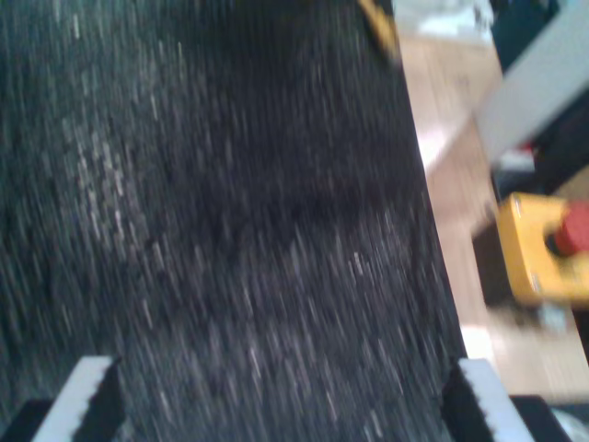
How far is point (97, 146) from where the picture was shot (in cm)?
35.4

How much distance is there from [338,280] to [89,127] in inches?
7.33

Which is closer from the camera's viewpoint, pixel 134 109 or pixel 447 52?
pixel 134 109

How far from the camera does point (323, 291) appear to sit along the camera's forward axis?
0.359m

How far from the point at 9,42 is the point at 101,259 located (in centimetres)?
16.1

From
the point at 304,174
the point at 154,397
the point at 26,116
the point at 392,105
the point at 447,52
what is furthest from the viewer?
the point at 447,52

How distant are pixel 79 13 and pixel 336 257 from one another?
0.242 meters

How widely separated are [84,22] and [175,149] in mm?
111

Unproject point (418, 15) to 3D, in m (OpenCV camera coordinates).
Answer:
(0.123, -0.210, 0.567)

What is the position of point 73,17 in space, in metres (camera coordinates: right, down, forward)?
(-0.152, -0.141, 0.386)

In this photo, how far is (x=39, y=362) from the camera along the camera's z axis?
11.66 inches

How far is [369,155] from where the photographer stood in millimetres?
418

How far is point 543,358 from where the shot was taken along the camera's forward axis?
44.3cm

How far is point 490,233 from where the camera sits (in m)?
0.443

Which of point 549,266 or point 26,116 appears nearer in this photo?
point 26,116

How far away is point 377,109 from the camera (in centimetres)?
43.8

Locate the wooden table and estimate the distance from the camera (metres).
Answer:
(460,183), 0.492 metres

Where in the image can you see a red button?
[576, 228]

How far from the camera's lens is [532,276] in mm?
396
